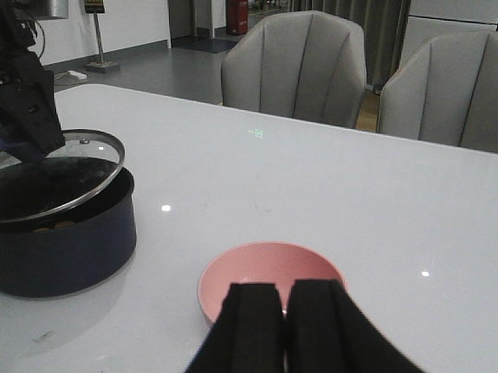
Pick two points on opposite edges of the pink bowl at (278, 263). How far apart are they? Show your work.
Actual size ~ 13.1 cm
Edge pixels: (197, 288), (332, 265)
Size in the image = sqrt((332 - 197)**2 + (288 - 265)**2) = 137 px
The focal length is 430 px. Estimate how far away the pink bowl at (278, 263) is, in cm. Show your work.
Depth = focal length * actual size / size in the image = 430 * 13.1 / 137 = 41.1 cm
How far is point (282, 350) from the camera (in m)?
0.09
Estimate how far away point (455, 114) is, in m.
1.21
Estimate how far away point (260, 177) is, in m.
0.70
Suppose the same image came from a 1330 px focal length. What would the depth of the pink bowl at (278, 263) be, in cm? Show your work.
Depth = focal length * actual size / size in the image = 1330 * 13.1 / 137 = 127.2 cm
